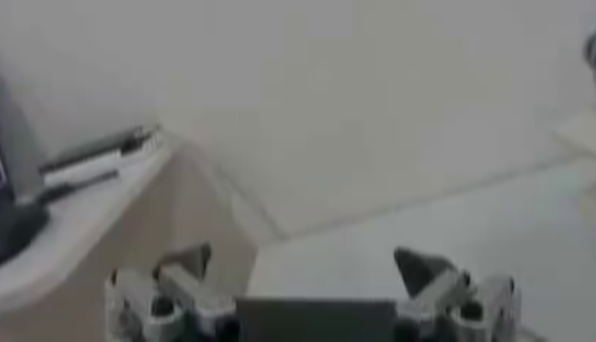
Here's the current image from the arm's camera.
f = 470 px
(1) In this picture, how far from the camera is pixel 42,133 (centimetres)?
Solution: Around 71.3 centimeters.
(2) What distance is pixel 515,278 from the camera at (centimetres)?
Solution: Around 48.7 centimeters.
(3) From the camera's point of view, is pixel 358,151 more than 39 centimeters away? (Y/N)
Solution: Y.
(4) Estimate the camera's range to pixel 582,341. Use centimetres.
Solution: Around 39.8 centimeters.
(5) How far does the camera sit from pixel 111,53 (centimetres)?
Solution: Around 65.4 centimeters.
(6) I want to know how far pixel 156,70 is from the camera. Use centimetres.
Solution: Around 65.7 centimeters.
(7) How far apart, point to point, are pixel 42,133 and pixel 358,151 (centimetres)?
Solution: Around 48.7 centimeters.
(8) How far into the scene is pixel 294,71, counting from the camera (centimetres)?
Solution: Around 63.8 centimeters.
